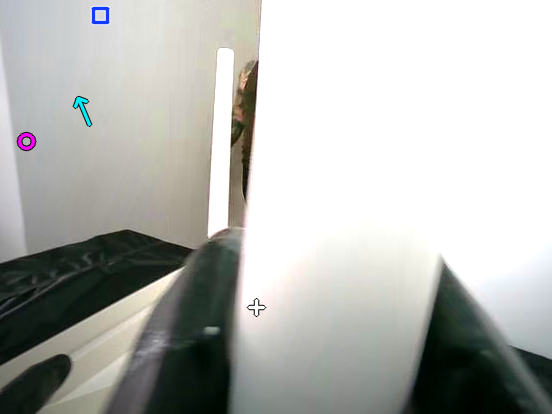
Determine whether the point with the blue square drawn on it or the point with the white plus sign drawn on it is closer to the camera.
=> the point with the white plus sign drawn on it
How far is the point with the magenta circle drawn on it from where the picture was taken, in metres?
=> 0.778 m
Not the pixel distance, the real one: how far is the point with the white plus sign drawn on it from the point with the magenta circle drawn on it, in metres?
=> 0.924 m
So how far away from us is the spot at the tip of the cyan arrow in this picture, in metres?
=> 0.833 m
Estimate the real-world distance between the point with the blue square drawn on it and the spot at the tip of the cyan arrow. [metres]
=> 0.208 m
